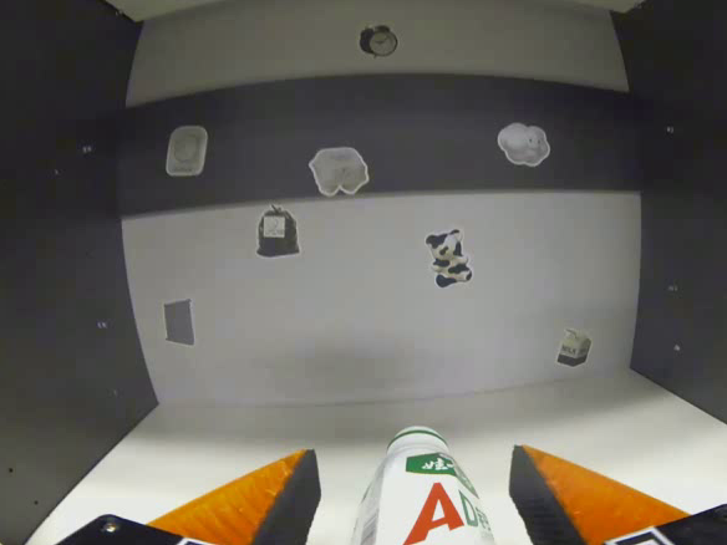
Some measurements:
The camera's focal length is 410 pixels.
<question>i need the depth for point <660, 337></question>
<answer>I'd estimate 0.293 meters.</answer>
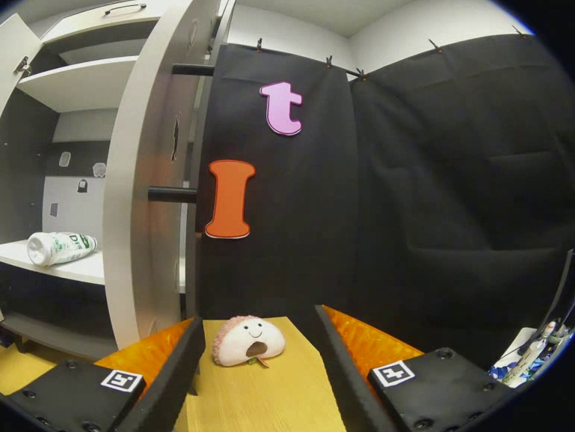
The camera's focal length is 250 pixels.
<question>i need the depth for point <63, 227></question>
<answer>I'd estimate 0.461 meters.</answer>
